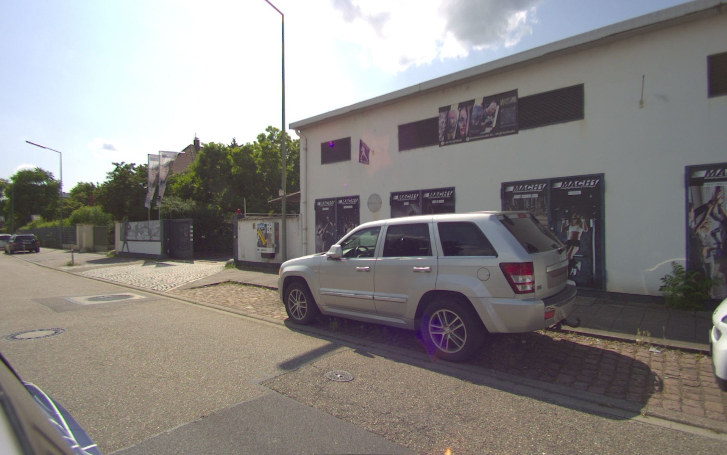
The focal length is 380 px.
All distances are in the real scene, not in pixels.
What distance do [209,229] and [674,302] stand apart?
65.7 feet

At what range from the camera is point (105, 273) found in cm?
1535

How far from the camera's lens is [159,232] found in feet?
65.1

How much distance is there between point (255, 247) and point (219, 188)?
9767mm

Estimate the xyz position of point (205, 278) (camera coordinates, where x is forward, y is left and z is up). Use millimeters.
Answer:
(12313, 4951, -1656)

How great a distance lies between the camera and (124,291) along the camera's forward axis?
10.5 meters

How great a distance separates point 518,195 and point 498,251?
4.09 metres

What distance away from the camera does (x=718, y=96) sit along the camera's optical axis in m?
5.75

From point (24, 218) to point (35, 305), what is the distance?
65574mm

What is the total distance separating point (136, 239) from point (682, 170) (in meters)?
24.0

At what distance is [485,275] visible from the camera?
4.07m

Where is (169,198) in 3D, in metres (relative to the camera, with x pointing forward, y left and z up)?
(23.41, 11.66, 1.65)

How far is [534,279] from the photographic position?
390cm

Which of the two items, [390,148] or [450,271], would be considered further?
[390,148]

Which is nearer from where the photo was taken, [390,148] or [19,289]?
[390,148]

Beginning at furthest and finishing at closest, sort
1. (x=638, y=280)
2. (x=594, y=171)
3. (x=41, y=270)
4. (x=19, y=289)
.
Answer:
1. (x=41, y=270)
2. (x=19, y=289)
3. (x=594, y=171)
4. (x=638, y=280)

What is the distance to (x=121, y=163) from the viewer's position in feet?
74.8

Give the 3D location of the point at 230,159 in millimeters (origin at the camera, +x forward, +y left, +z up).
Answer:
(23749, 8007, 4074)

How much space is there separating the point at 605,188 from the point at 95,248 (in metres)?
33.0

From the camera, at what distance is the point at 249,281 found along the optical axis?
10.9 m

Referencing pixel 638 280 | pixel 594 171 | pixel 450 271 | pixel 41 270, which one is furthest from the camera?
pixel 41 270

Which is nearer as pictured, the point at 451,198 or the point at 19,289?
the point at 451,198

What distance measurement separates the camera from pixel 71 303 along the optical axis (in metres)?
8.14
